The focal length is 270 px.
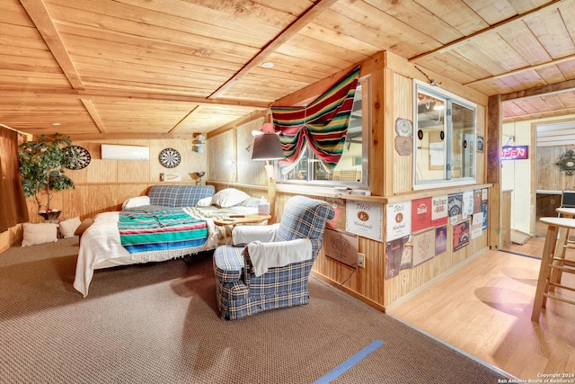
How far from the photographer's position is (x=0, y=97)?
2.76 metres

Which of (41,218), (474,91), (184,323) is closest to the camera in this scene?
(184,323)

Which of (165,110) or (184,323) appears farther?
(165,110)

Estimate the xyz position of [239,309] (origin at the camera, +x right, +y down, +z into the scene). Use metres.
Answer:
(-0.40, 0.98, 2.21)

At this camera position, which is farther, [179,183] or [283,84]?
[179,183]

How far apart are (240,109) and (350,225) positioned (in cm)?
241

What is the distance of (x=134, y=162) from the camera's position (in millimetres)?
5766

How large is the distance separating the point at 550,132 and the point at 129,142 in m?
8.96

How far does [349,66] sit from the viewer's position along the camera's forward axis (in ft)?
8.41

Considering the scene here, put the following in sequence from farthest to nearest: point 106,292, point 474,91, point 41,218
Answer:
1. point 41,218
2. point 474,91
3. point 106,292

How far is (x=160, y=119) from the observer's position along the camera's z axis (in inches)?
176

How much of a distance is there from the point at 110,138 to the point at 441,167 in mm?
6038

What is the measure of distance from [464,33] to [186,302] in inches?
128

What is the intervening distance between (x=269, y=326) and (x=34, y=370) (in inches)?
60.0

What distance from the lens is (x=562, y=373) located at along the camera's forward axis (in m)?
1.64

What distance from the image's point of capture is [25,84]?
2561 millimetres

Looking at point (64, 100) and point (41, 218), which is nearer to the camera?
point (64, 100)

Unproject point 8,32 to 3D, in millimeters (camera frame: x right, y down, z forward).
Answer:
(-1736, -989, 1657)

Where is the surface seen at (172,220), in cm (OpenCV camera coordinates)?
(-147, 37, 343)

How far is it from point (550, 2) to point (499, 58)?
0.96 meters

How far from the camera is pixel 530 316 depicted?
2.27 meters

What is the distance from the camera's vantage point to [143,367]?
5.60 ft

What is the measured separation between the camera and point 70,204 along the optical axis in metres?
5.28
